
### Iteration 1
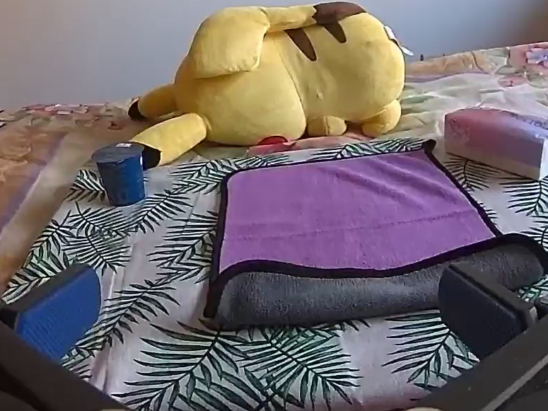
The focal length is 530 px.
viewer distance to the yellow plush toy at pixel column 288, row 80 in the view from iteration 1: 836 millimeters

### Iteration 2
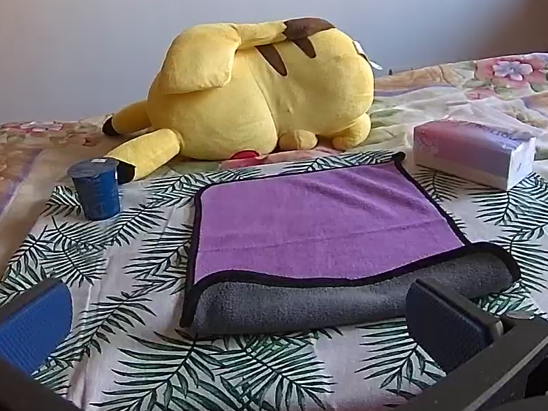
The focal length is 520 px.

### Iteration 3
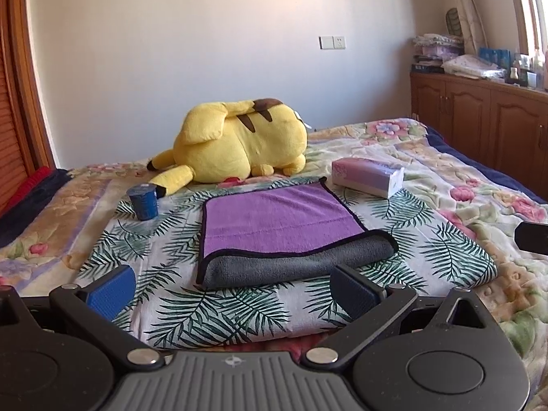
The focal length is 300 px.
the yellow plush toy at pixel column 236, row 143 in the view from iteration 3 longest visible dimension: 376 millimeters
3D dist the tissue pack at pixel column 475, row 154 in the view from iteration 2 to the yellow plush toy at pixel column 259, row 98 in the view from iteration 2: 362 millimeters
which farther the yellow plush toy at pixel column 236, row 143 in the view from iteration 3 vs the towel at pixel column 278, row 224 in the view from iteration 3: the yellow plush toy
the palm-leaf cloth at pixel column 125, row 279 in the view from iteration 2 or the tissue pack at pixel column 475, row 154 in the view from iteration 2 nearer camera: the palm-leaf cloth
